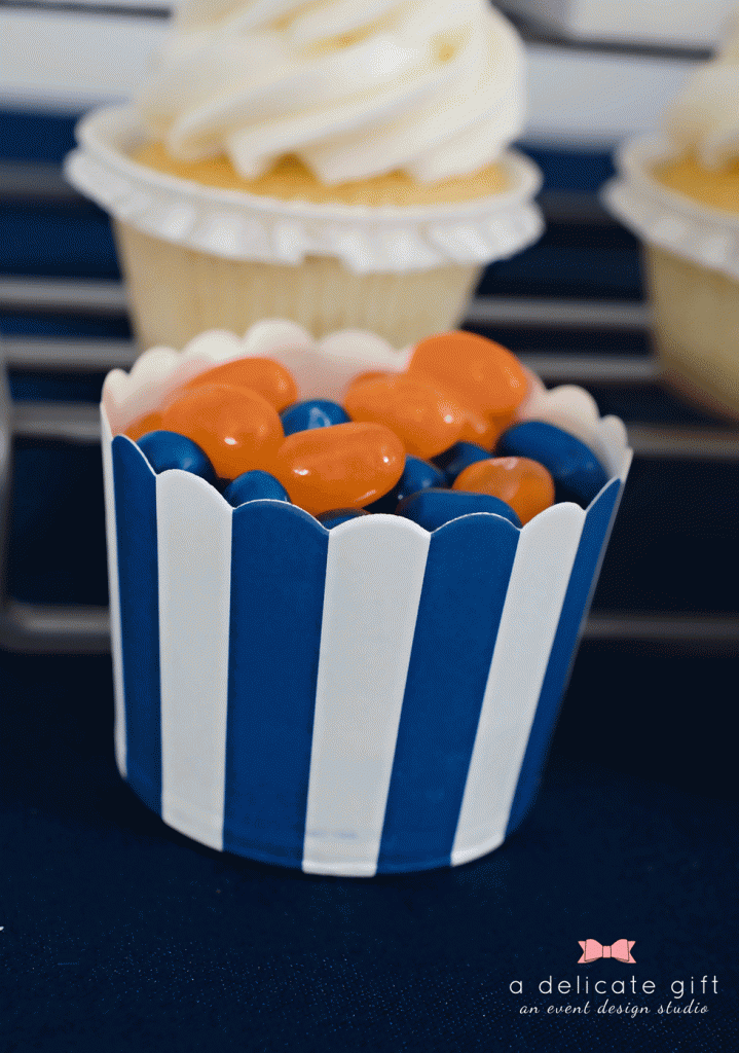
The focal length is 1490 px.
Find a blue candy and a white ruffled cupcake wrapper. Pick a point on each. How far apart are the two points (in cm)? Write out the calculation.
Blue candy: pixel (450, 507), depth: about 17.9 cm
White ruffled cupcake wrapper: pixel (296, 221), depth: about 21.9 cm
Offset across the image: about 4.7 cm
Depth offset = 21.9 - 17.9 = 4.0 cm
Distance = sqrt(offset across the image^2 + depth offset^2) = sqrt(4.7^2 + 4.0^2) = 6.2 cm
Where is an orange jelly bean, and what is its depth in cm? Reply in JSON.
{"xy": [339, 466], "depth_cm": 18.3}
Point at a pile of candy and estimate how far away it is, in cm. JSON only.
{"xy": [374, 437], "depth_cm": 18.6}
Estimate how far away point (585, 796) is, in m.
0.215
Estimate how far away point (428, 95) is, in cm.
22.2
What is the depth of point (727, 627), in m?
0.244
